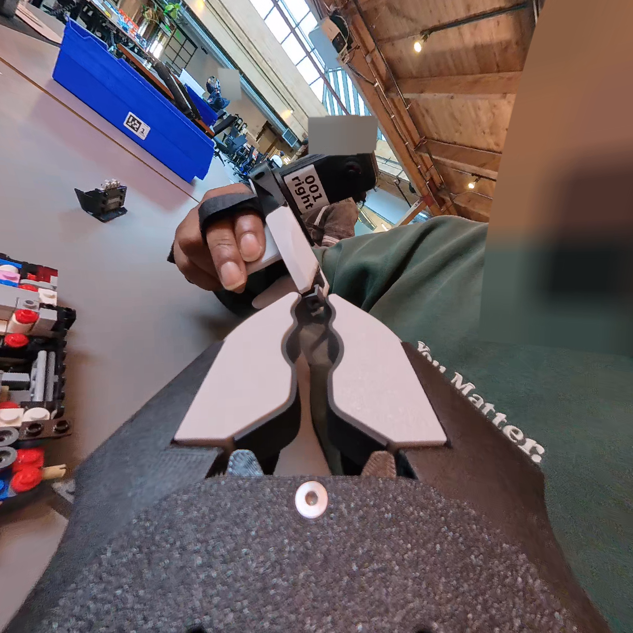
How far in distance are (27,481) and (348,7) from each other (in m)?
5.778

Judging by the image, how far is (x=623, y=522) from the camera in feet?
0.507

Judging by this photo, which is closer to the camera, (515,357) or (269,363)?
(269,363)

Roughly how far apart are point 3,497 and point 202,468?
0.326 feet

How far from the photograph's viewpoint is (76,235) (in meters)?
0.239

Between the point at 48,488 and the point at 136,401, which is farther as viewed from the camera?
the point at 136,401

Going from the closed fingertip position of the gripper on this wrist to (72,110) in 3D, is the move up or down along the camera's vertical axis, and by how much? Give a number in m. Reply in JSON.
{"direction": "up", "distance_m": 0.336}

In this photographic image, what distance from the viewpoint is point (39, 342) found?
0.141 meters

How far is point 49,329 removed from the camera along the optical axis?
142mm

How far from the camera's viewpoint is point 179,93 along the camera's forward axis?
0.759m

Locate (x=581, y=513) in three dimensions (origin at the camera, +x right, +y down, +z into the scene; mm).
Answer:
(162, 121, 163)

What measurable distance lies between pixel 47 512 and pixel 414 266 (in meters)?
0.354

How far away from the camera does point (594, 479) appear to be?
0.166 metres

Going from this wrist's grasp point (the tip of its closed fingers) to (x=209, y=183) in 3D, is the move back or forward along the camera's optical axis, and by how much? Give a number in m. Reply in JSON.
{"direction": "forward", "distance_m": 0.667}

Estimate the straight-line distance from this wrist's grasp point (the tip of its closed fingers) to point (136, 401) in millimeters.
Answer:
132

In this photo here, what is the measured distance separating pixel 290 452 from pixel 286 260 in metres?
0.177

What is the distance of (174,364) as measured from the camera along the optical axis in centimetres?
21.3

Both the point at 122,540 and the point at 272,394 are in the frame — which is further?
the point at 272,394

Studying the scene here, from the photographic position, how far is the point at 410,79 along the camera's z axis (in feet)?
14.023

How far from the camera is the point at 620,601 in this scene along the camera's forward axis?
5.74 inches

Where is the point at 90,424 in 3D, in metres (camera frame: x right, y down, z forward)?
(-0.121, 0.058, 0.142)

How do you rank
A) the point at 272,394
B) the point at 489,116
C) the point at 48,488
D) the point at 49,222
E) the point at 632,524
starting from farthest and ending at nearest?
the point at 489,116 > the point at 49,222 > the point at 632,524 > the point at 48,488 > the point at 272,394

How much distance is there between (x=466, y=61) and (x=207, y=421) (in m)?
4.912

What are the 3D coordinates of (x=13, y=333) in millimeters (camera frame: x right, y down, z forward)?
(-152, 9, 133)

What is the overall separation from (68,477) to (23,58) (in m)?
0.733

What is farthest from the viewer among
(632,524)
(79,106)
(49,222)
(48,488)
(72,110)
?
(79,106)

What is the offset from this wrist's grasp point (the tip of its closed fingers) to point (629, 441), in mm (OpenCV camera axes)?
(198, 88, 23)
